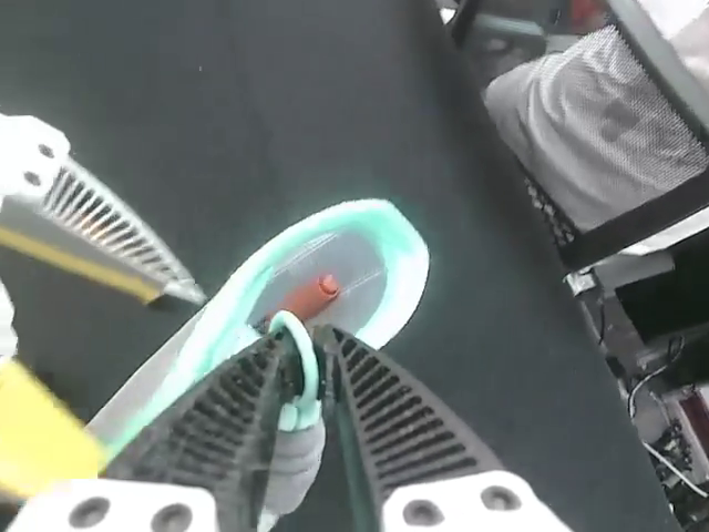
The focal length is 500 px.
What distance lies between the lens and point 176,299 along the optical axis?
1.137 ft

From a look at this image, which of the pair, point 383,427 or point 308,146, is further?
point 308,146

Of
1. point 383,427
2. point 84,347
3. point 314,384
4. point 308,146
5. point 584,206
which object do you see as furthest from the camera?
point 584,206

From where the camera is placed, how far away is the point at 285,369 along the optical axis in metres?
0.120

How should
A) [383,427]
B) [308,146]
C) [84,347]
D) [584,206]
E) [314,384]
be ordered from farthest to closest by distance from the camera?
1. [584,206]
2. [308,146]
3. [84,347]
4. [314,384]
5. [383,427]

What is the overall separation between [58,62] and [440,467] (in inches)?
16.49

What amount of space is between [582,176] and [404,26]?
314mm

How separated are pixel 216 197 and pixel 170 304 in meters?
0.091

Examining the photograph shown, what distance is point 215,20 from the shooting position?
0.458 metres

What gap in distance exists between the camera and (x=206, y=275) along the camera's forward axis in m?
0.360

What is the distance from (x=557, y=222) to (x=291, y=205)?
473mm

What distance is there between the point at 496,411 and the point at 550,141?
0.438m

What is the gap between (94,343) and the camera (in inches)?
12.48

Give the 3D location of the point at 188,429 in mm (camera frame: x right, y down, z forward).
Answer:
(-28, 30, 90)

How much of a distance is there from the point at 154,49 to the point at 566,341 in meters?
0.451

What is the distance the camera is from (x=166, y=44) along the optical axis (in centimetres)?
42.5

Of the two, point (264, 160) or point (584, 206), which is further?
point (584, 206)

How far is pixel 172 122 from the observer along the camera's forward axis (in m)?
0.398

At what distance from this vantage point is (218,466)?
8.4cm

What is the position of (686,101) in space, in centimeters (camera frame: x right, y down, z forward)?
(32.0, -14.9, 47.6)

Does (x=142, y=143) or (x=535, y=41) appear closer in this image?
(x=142, y=143)

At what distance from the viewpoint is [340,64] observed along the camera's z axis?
0.499 m

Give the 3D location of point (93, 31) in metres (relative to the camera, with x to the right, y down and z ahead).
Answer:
(-0.203, -0.181, 0.402)
